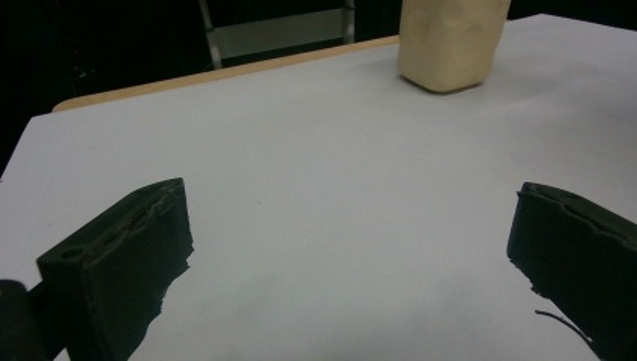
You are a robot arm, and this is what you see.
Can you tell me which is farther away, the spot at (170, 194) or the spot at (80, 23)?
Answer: spot at (80, 23)
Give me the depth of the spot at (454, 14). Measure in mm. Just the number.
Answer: 296
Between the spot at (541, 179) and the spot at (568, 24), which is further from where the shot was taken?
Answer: spot at (568, 24)
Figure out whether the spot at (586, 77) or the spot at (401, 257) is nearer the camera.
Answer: spot at (401, 257)
